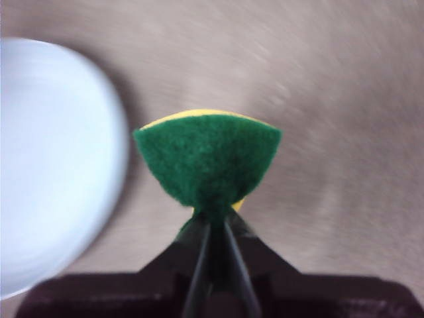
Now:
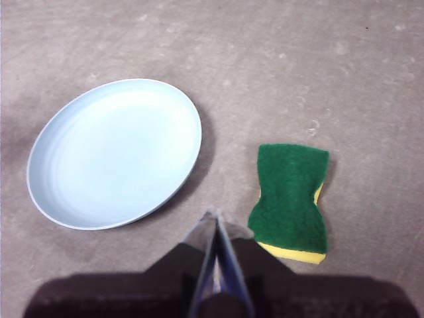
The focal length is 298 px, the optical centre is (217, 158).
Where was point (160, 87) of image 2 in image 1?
[46, 50]
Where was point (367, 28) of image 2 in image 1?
out of view
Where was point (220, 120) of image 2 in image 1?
[149, 94]
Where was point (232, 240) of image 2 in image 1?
on the gripper
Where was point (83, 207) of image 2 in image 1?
out of view
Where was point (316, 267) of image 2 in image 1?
hidden
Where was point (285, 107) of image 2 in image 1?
[239, 65]
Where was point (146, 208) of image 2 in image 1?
[63, 249]
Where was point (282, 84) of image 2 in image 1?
[232, 23]
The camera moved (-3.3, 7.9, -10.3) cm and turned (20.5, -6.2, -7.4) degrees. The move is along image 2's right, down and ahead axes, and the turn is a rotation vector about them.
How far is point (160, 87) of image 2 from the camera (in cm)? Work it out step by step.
Match in image 1: (46, 50)
Lens distortion: small
With the camera's turn undone = (46, 50) rotated by (-20.5, 6.2, 7.4) degrees = (103, 147)
Parallax in y = 147 - 87 = 60 px
Pixels from centre = 147 - 158 = -11 px
Depth = (focal length · move down - pixels from centre · move ahead) / parallax = (298 · 7.9 - (-11) · (-10.3)) / 60 = (2354.2 - 113.3) / 60 = 2240.9 / 60 = 37.3 cm
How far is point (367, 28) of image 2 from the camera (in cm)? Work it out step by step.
Match in image 1: out of view, so can't triangulate
Estimated depth ≈ 41.2 cm
